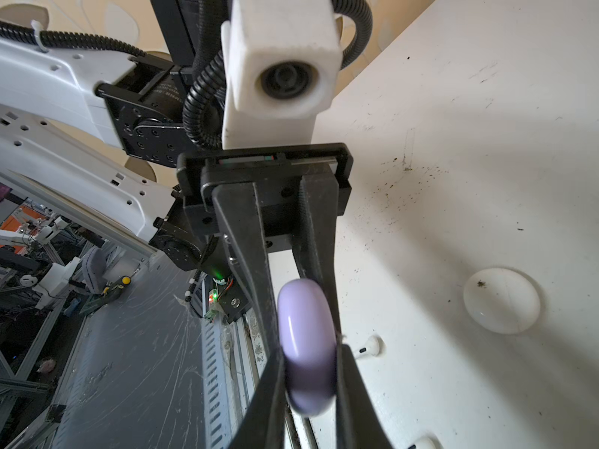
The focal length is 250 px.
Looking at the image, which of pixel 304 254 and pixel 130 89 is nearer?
pixel 304 254

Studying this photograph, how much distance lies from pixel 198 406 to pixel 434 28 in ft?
2.367

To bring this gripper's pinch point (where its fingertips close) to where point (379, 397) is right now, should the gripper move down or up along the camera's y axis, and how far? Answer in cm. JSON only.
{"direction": "down", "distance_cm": 9.2}

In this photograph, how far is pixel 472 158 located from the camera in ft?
0.947

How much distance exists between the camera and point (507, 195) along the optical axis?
9.65 inches

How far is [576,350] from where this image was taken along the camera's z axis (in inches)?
6.62

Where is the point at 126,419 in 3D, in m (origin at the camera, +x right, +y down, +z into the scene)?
(-0.269, 0.283, 0.403)

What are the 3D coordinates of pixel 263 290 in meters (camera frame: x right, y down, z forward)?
(-0.016, 0.027, 0.111)

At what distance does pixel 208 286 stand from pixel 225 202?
13.39 inches

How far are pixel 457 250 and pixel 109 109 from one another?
12.92 inches

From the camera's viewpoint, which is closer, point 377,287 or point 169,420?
point 377,287

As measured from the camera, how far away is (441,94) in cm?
37.6

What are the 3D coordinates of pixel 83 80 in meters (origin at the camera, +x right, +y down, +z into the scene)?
(-0.167, -0.105, 0.197)

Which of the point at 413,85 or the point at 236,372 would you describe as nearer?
the point at 236,372

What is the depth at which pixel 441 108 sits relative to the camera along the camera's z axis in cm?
35.9

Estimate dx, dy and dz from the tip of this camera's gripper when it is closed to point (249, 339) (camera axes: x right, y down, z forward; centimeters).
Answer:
(-7.0, 9.7, 25.1)

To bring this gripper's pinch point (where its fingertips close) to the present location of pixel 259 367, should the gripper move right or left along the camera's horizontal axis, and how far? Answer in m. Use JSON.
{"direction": "left", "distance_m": 0.051}

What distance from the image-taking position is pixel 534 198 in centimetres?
23.0

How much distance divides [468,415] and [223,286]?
33.4 cm

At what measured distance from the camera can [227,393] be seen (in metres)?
0.315

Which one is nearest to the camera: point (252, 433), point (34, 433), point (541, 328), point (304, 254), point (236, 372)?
point (252, 433)

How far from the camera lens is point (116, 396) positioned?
1.489ft

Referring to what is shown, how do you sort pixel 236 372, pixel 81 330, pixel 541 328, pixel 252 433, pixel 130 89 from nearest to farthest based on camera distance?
pixel 252 433, pixel 541 328, pixel 130 89, pixel 236 372, pixel 81 330

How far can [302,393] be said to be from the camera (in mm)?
85

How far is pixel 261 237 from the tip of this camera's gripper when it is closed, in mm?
54

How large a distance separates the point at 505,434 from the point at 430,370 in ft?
0.175

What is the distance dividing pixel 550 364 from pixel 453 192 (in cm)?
16.5
